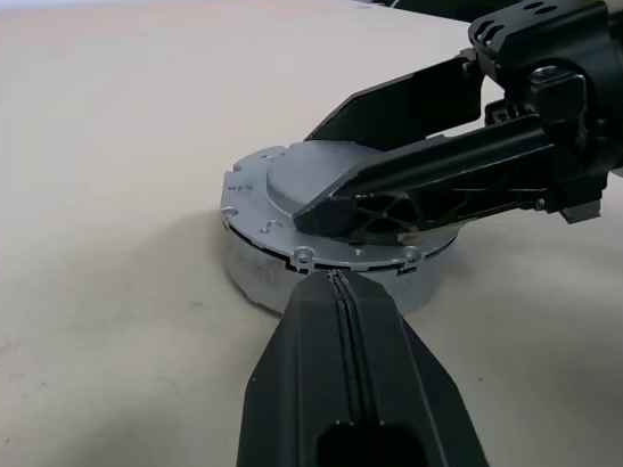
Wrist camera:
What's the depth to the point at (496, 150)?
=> Looks like 121 mm.
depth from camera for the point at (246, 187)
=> Looks like 174 mm.
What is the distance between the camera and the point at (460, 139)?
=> Approximately 125 mm.
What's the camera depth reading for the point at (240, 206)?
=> 164 mm from the camera.
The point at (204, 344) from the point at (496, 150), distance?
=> Roughly 110 mm in a straight line.
